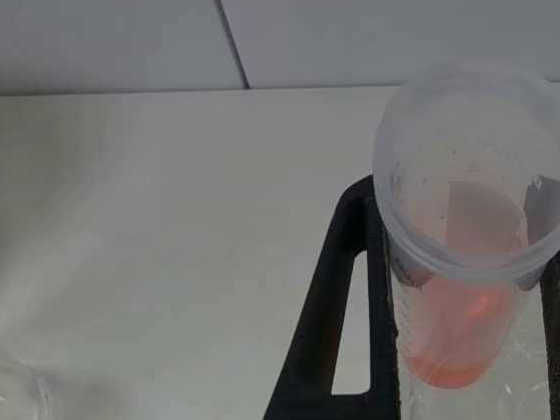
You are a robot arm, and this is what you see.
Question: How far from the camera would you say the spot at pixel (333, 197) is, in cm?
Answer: 37cm

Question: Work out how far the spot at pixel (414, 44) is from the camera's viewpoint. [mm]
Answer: 376mm

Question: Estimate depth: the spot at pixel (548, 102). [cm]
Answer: 10cm

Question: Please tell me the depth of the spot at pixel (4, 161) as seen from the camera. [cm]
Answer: 43cm

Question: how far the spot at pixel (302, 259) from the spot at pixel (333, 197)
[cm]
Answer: 4cm

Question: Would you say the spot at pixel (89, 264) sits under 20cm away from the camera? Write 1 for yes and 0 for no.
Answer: 0

